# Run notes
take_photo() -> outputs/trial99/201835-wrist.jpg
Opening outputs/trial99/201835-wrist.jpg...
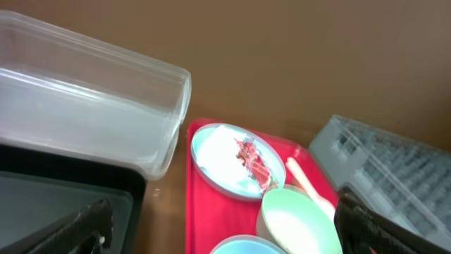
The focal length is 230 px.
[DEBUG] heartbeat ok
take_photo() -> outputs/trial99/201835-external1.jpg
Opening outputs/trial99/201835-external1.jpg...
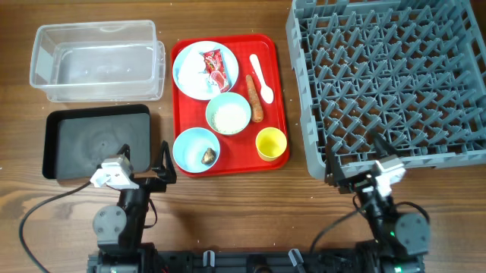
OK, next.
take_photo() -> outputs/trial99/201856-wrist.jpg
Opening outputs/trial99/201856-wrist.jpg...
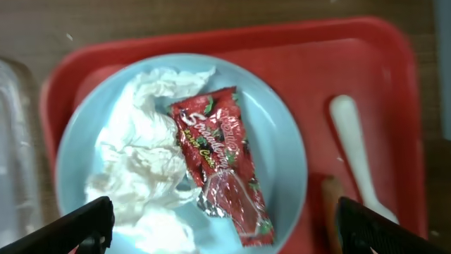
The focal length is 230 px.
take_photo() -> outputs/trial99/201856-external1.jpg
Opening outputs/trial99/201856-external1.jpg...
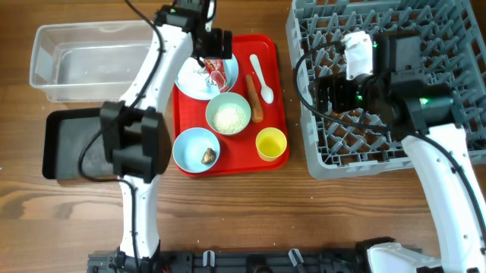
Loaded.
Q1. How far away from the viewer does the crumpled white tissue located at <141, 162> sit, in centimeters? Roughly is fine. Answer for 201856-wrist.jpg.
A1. 19 centimetres

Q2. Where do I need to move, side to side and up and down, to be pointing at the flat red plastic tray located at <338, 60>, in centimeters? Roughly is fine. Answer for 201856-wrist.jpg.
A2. 10 centimetres to the right; 4 centimetres up

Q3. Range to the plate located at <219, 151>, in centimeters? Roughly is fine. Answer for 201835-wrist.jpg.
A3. 44 centimetres

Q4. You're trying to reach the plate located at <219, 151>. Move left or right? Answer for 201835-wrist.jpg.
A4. left

